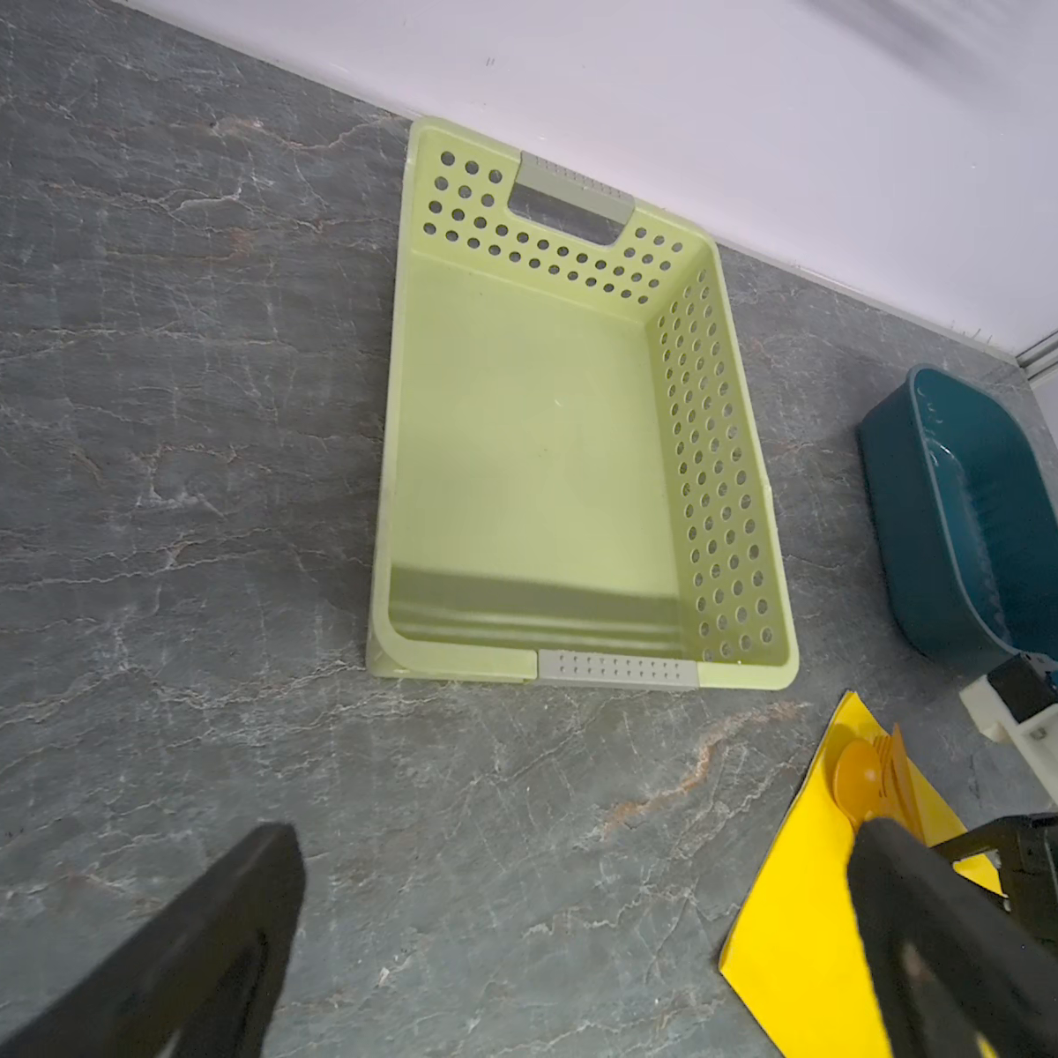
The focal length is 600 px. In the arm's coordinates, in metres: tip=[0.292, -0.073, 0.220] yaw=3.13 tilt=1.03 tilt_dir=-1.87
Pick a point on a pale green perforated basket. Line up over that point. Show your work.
Pale green perforated basket: pixel (725, 477)
Where the gripper would land: (355, 870)
Gap right in the image ≈ 0.178 m
Gap up in the image ≈ 0.196 m
Image right, in the arm's axes = (cos(yaw), sin(yaw)) = (cos(3.13), sin(3.13)) = (-1.000, 0.012)
Image up, in the arm's axes = (-sin(yaw), cos(yaw)) = (-0.012, -1.000)
Move = gap right * image right + gap up * image up = 0.178 * (-1.000, 0.012) + 0.196 * (-0.012, -1.000) = (-0.180, -0.194) m
Target = tip + move = (0.292, -0.073) + (-0.180, -0.194) = (0.112, -0.267) m
Distance to move = sqrt((-0.180)^2 + (-0.194)^2) = 0.265 m
Lined up already (within 0.02 m)? 0.265 >= 0.02, so no
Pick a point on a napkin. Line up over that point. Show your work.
Napkin: pixel (798, 915)
Where the gripper would land: (355, 870)
Gap right in the image ≈ 0.246 m
Gap up in the image ≈ -0.023 m
Image right, in the arm's axes = (cos(yaw), sin(yaw)) = (cos(3.13), sin(3.13)) = (-1.000, 0.012)
Image up, in the arm's axes = (-sin(yaw), cos(yaw)) = (-0.012, -1.000)
Move = gap right * image right + gap up * image up = 0.246 * (-1.000, 0.012) + (-0.023) * (-0.012, -1.000) = (-0.246, 0.026) m
Target = tip + move = (0.292, -0.073) + (-0.246, 0.026) = (0.046, -0.047) m
Distance to move = sqrt((-0.246)^2 + 0.026^2) = 0.247 m
Lined up already (within 0.02 m)? 0.247 >= 0.02, so no
